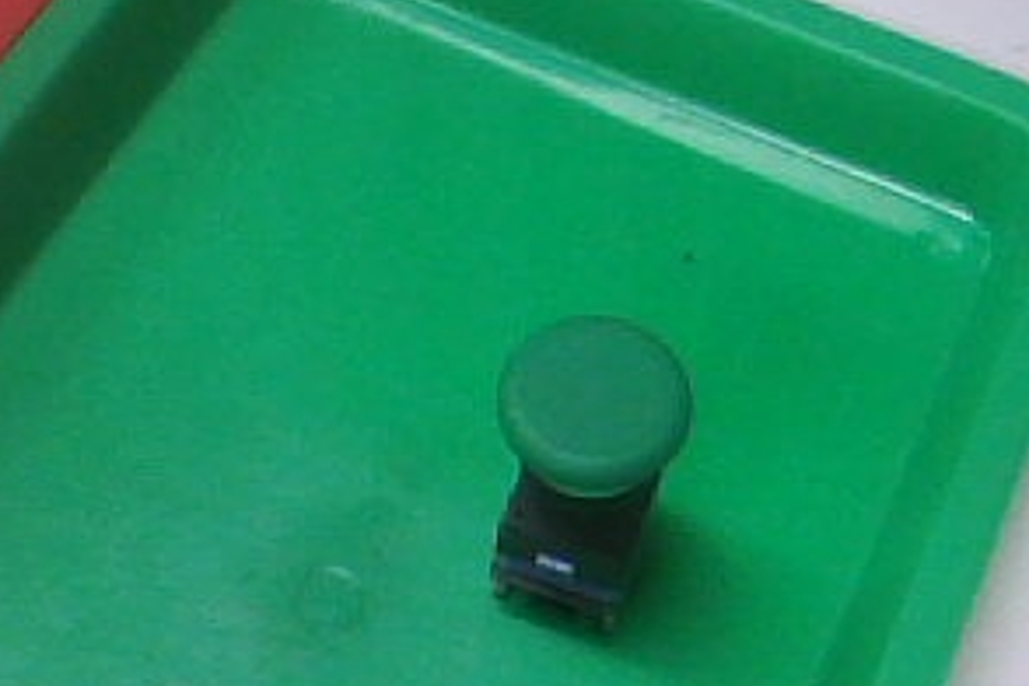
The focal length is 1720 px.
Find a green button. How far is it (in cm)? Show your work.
Pixel: (596, 397)
Endpoints: (528, 339), (659, 470)
Size in the image = sqrt((659 - 528)^2 + (470 - 339)^2) = 185 px
Physical size: about 3.7 cm
Depth = focal length * physical size / size in the image = 1720 * 3.7 / 185 = 34.4 cm
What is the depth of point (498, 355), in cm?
42.1
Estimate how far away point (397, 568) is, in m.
0.39
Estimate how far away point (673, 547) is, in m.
0.40
